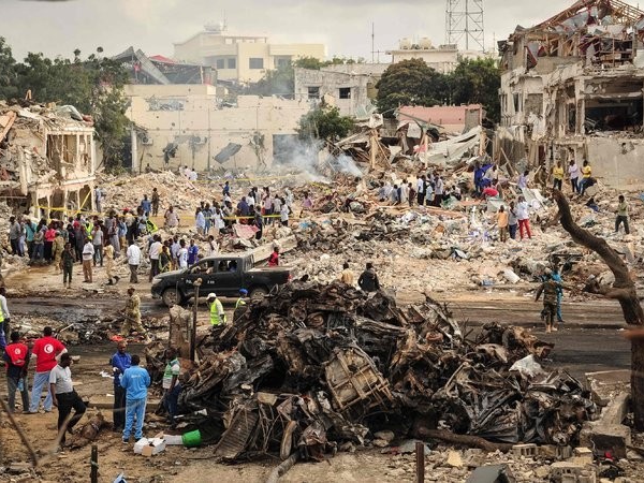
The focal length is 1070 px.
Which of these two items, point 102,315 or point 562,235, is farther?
point 562,235

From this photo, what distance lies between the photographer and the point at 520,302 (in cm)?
2430

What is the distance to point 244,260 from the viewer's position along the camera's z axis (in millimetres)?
24161

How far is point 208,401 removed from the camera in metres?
14.3

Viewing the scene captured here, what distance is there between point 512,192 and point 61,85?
30.9 metres

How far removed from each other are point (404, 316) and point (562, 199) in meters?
4.48

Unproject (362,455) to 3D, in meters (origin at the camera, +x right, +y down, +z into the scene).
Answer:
(0.50, 2.66, 13.32)

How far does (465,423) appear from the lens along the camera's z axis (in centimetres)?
1364

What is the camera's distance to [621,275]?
41.0ft

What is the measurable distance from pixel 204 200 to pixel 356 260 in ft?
62.5

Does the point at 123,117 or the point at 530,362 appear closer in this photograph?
the point at 530,362

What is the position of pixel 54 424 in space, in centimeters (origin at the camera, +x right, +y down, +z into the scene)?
(-374, 255, 1497)

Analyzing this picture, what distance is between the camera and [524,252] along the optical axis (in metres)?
28.4

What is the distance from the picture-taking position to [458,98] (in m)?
75.1

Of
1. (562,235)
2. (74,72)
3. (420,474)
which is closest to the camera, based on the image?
(420,474)

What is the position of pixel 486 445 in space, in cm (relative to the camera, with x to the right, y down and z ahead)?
(202, 251, 1313)

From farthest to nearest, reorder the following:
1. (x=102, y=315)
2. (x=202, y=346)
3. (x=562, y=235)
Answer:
(x=562, y=235), (x=102, y=315), (x=202, y=346)

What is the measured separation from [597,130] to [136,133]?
31.4 metres

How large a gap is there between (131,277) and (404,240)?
7806 mm

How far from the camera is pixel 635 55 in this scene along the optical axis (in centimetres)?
4113

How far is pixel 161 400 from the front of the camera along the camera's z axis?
15.3 meters

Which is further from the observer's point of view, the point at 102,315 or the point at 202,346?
the point at 102,315

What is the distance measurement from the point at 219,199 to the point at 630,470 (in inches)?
1453
